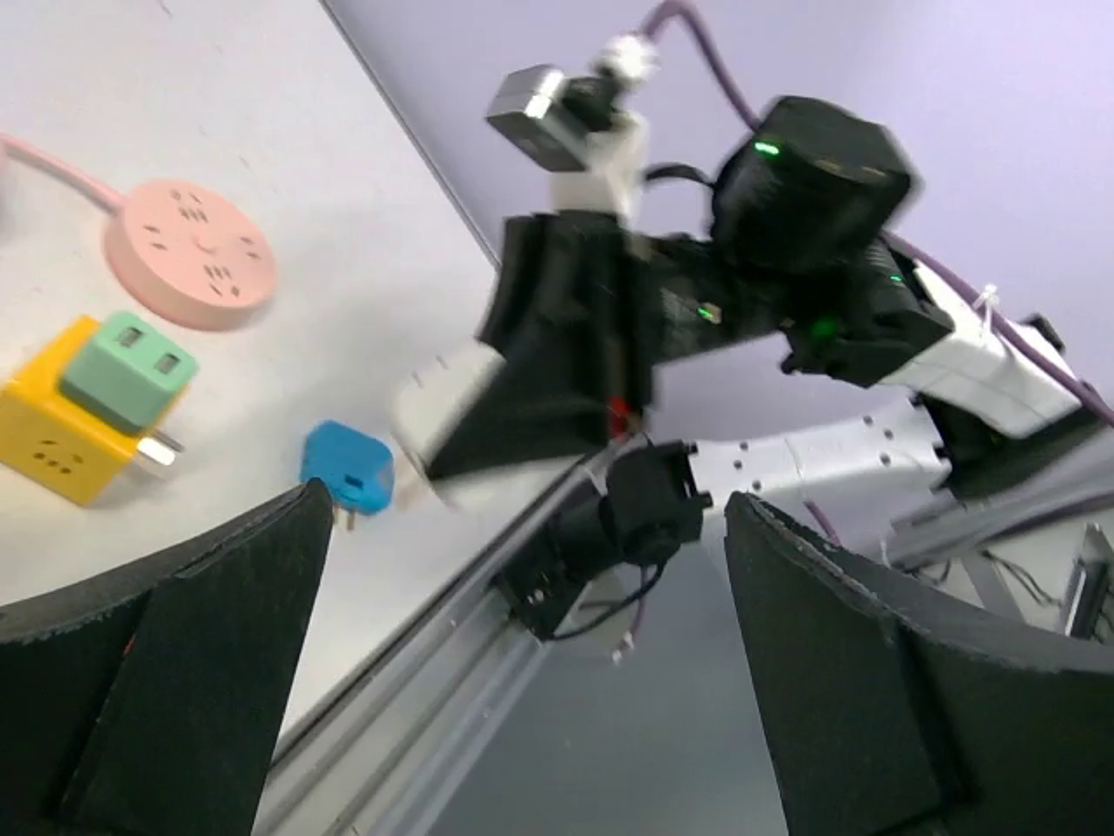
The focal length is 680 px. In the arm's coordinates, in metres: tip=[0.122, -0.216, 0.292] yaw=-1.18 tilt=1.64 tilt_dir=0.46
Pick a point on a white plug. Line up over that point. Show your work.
White plug: pixel (456, 418)
Spot straight below the gripper: (46, 781)
Gap right in the image ~ 0.035 m
Gap up in the image ~ 0.107 m
Image right, in the arm's axes = (cos(yaw), sin(yaw)) = (cos(-1.18), sin(-1.18)) = (0.381, -0.925)
Image up, in the arm's axes = (-sin(yaw), cos(yaw)) = (0.925, 0.381)
Move = gap right * image right + gap up * image up = 0.035 * (0.381, -0.925) + 0.107 * (0.925, 0.381) = (0.112, 0.008) m
Goal = tip + move = (0.122, -0.216) + (0.112, 0.008) = (0.234, -0.208) m
Distance to move = sqrt(0.112**2 + 0.008**2) = 0.112 m
Lined up already (within 0.02 m)? 0.112 >= 0.02, so no
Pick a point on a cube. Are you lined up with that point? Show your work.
Cube: pixel (63, 432)
Spot straight below the gripper: (46, 781)
Gap right in the image ~ -0.073 m, ignoring height (the point only appears right of the landing spot because of the viewpoint)
Gap up in the image ~ 0.118 m
Image right, in the arm's axes = (cos(yaw), sin(yaw)) = (cos(-1.18), sin(-1.18)) = (0.381, -0.925)
Image up, in the arm's axes = (-sin(yaw), cos(yaw)) = (0.925, 0.381)
Move = gap right * image right + gap up * image up = -0.073 * (0.381, -0.925) + 0.118 * (0.925, 0.381) = (0.081, 0.112) m
Goal = tip + move = (0.122, -0.216) + (0.081, 0.112) = (0.203, -0.104) m
Distance to move = sqrt(0.081**2 + 0.112**2) = 0.138 m
Lined up (within 0.02 m)? 0.138 >= 0.02, so no
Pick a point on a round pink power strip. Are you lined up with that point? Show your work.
Round pink power strip: pixel (188, 276)
Spot straight below the gripper: (46, 781)
Gap right in the image ~ -0.066 m, ignoring height (the point only appears right of the landing spot because of the viewpoint)
Gap up in the image ~ 0.272 m
Image right, in the arm's axes = (cos(yaw), sin(yaw)) = (cos(-1.18), sin(-1.18)) = (0.381, -0.925)
Image up, in the arm's axes = (-sin(yaw), cos(yaw)) = (0.925, 0.381)
Move = gap right * image right + gap up * image up = -0.066 * (0.381, -0.925) + 0.272 * (0.925, 0.381) = (0.226, 0.165) m
Goal = tip + move = (0.122, -0.216) + (0.226, 0.165) = (0.348, -0.051) m
Distance to move = sqrt(0.226**2 + 0.165**2) = 0.280 m
Lined up (within 0.02 m)? 0.280 >= 0.02, so no
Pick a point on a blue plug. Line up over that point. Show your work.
Blue plug: pixel (345, 474)
Spot straight below the gripper: (46, 781)
Gap right in the image ~ 0.079 m
Gap up in the image ~ 0.208 m
Image right, in the arm's axes = (cos(yaw), sin(yaw)) = (cos(-1.18), sin(-1.18)) = (0.381, -0.925)
Image up, in the arm's axes = (-sin(yaw), cos(yaw)) = (0.925, 0.381)
Move = gap right * image right + gap up * image up = 0.079 * (0.381, -0.925) + 0.208 * (0.925, 0.381) = (0.222, 0.006) m
Goal = tip + move = (0.122, -0.216) + (0.222, 0.006) = (0.344, -0.210) m
Distance to move = sqrt(0.222**2 + 0.006**2) = 0.222 m
Lined up already (within 0.02 m)? 0.222 >= 0.02, so no
